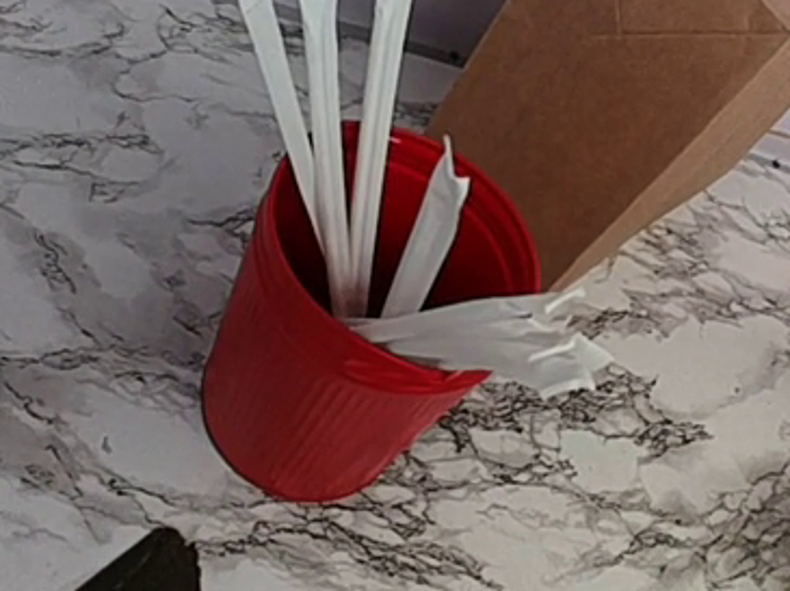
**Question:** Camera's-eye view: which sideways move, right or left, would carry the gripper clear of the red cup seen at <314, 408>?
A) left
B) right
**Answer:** B

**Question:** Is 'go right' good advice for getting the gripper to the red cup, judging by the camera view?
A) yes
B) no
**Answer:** B

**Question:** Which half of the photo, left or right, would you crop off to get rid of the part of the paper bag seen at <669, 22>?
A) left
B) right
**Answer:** B

